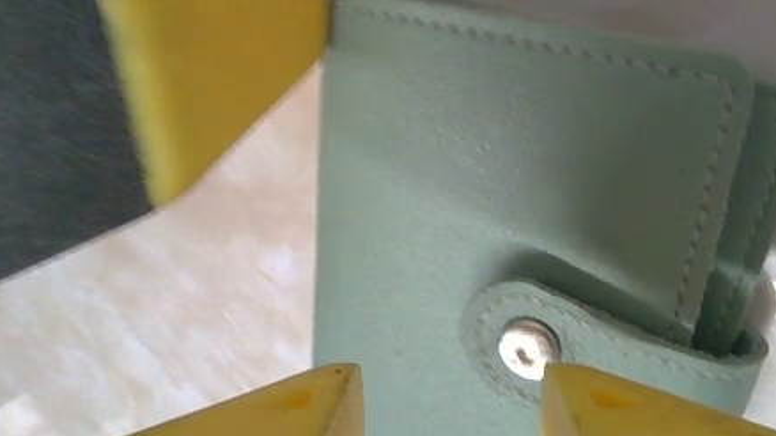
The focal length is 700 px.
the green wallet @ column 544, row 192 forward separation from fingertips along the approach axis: 2.5 cm.
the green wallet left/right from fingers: 1.4 cm right.
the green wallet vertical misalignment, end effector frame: 1.7 cm up.
